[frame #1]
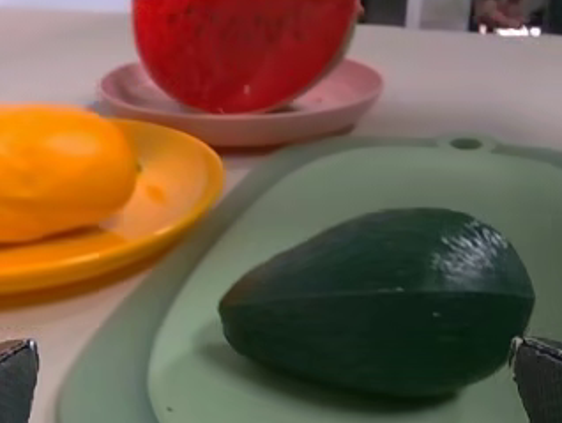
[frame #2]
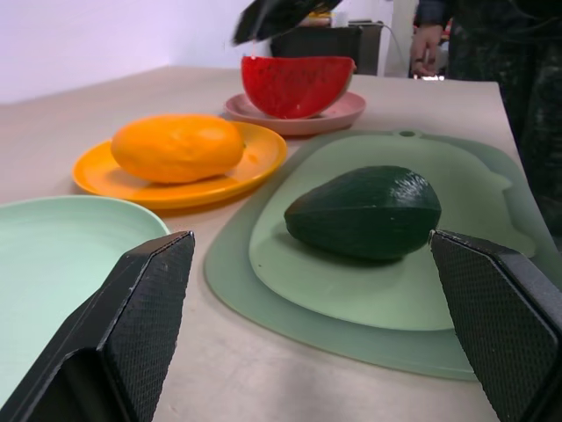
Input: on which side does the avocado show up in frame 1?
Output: right
